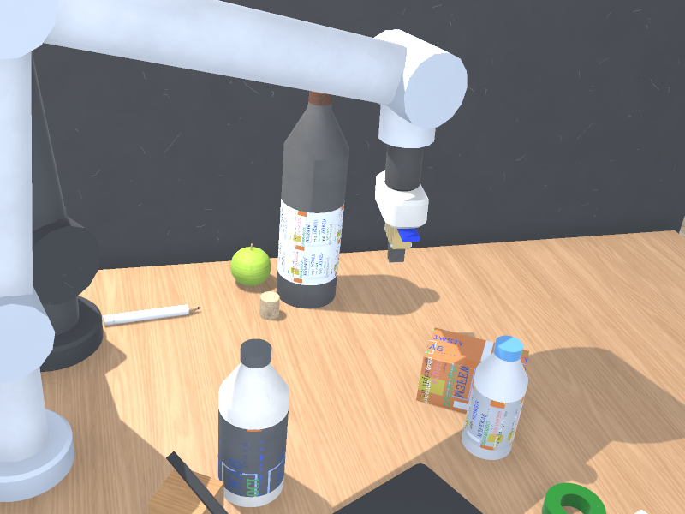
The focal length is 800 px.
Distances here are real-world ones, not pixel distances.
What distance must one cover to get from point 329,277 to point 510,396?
358mm

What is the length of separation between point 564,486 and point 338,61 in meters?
0.510

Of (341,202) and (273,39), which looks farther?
(341,202)

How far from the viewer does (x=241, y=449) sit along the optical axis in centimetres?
78.5

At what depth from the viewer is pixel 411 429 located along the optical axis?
3.106ft

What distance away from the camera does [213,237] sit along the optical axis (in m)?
1.214

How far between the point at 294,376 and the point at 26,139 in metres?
0.473

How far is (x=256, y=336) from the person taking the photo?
108.0 cm

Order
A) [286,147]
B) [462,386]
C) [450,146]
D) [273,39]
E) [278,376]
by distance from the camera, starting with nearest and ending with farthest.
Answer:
[273,39], [278,376], [462,386], [286,147], [450,146]

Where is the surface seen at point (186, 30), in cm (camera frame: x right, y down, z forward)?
(-13.4, -19.5, 68.6)

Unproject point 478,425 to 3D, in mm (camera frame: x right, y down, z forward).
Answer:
(153, 190, 898)

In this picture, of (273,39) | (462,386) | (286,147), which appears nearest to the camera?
(273,39)

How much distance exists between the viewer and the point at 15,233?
0.692 metres

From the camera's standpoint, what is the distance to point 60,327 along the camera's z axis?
38.84 inches

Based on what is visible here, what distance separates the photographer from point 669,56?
127.4cm

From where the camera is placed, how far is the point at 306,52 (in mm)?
761

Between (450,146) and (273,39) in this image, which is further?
(450,146)

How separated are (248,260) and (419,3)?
436mm

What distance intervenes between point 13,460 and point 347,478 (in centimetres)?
34.5

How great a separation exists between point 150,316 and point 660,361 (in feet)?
2.323

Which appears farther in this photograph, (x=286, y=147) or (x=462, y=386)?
(x=286, y=147)

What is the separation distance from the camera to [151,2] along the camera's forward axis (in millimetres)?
666

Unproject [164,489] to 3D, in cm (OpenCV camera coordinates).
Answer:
(-17.1, 22.4, 76.7)
